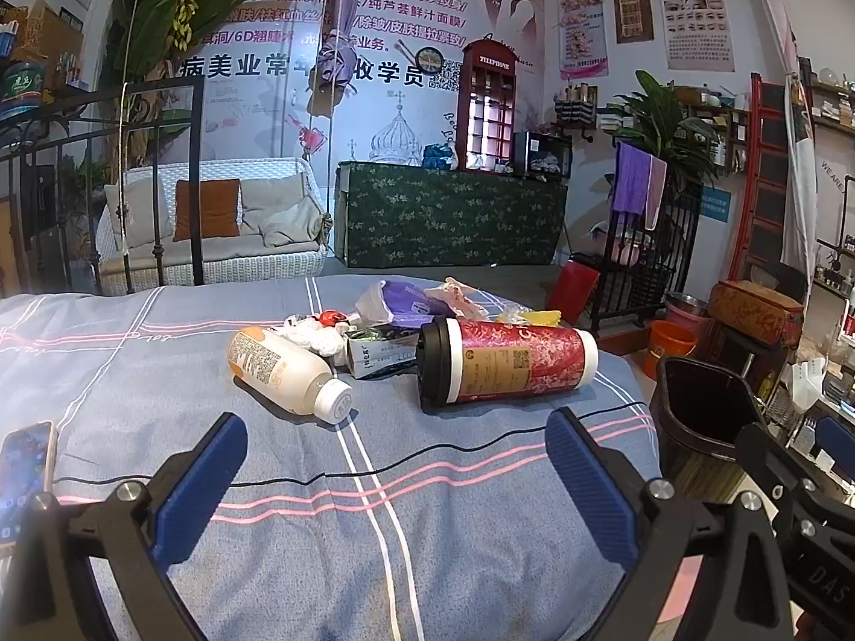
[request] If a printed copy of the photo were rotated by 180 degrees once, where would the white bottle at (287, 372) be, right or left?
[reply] right
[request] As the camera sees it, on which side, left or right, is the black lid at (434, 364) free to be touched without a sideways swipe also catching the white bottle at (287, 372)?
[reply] right
